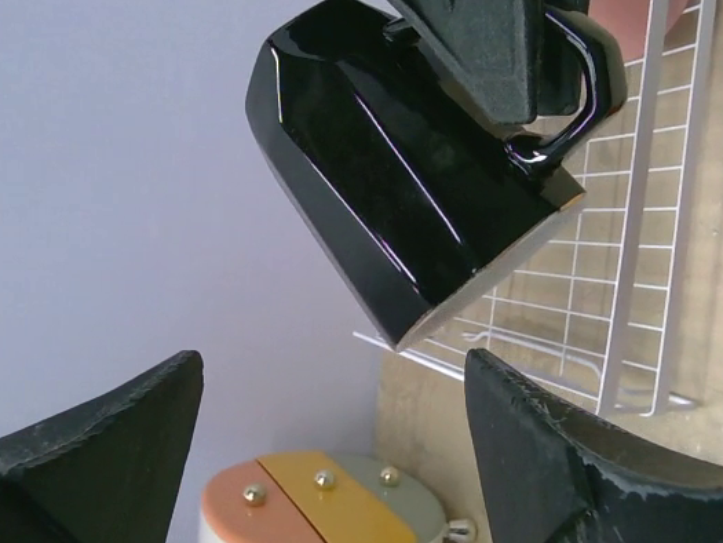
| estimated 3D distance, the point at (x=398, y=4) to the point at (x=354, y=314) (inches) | 23.0 |
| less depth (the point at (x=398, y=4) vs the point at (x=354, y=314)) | point at (x=398, y=4) |
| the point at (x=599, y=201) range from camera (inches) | 17.7 |
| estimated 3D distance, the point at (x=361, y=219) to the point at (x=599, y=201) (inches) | 13.9 |
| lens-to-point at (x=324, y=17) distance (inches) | 7.0 |
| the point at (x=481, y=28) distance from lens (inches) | 5.4 |
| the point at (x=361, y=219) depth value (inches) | 6.3 |
